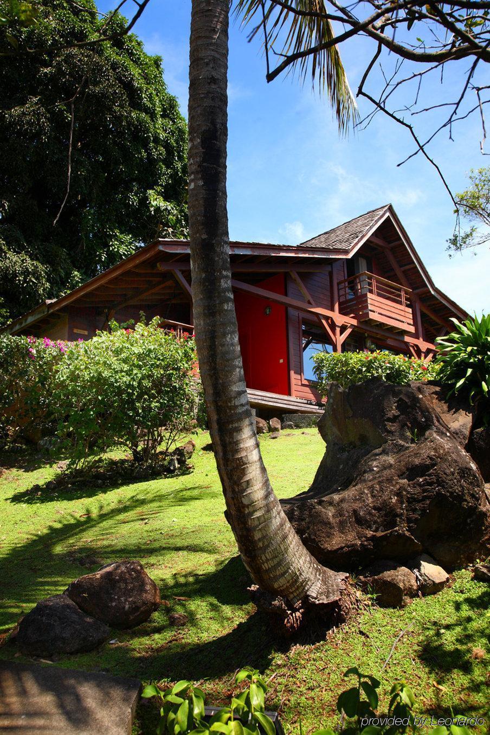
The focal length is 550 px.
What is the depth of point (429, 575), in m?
3.914
